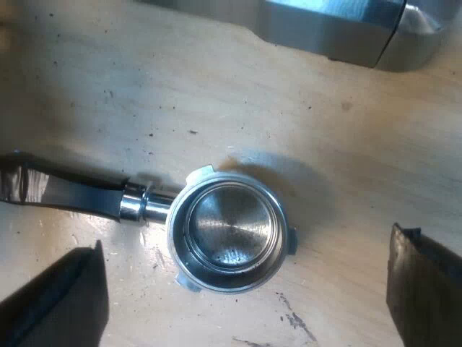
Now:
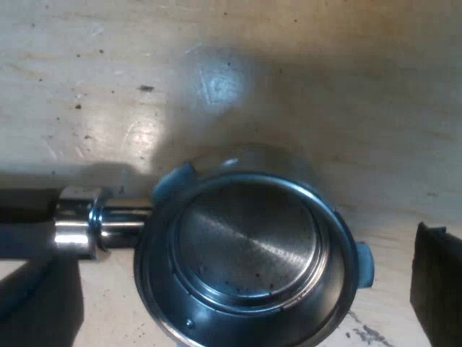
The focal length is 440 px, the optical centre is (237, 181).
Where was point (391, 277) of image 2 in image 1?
[315, 279]
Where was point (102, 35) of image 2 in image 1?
[176, 99]
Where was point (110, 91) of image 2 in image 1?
[172, 130]
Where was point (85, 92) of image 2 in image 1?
[157, 128]
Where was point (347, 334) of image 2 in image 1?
[281, 317]
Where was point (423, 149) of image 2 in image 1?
[341, 197]
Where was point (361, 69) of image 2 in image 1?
[312, 145]
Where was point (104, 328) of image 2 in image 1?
[119, 285]
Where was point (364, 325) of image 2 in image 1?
[293, 313]
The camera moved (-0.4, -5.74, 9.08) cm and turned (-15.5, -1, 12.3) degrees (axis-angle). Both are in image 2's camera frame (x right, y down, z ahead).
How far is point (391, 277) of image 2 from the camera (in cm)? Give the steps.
Match in image 1: (315, 279)
Lens distortion: small
With the camera's turn undone = (315, 279) rotated by (15.5, 1, -12.3) degrees = (328, 140)
Shift in y = 140 - 277 = -137 px
Pixels from centre = 140 - 181 = -41 px
Depth = (focal length * move down - pixels from centre * move ahead) / shift = (440 * (-5.74) - (-41) * 9.08) / (-137) = (-2525.6 - (-372.28)) / (-137) = -2153.32 / (-137) = 15.7 cm
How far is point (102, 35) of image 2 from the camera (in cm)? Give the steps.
Match in image 1: (176, 99)
Lens distortion: small
With the camera's turn undone = (176, 99) rotated by (15.5, 1, -12.3) degrees = (148, -17)
Shift in y = -17 - 35 = -52 px
Pixels from centre = -17 - 181 = -198 px
Depth = (focal length * move down - pixels from centre * move ahead) / shift = (440 * (-5.74) - (-198) * 9.08) / (-52) = (-2525.6 - (-1797.84)) / (-52) = -727.76 / (-52) = 14.0 cm
